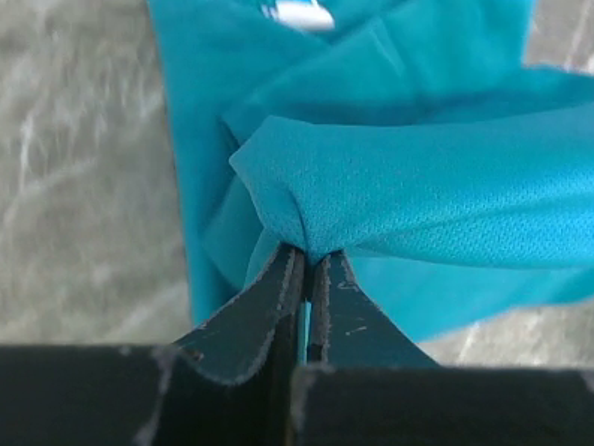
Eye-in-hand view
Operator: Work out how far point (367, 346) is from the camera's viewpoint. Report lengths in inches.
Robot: About 3.2 inches
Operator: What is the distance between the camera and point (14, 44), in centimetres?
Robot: About 20.2 centimetres
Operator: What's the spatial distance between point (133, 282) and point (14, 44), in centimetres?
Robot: About 10.4 centimetres
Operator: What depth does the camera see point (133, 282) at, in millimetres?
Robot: About 253 millimetres
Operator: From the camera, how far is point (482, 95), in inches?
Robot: About 11.3 inches
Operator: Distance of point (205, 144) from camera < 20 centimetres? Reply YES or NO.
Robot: NO
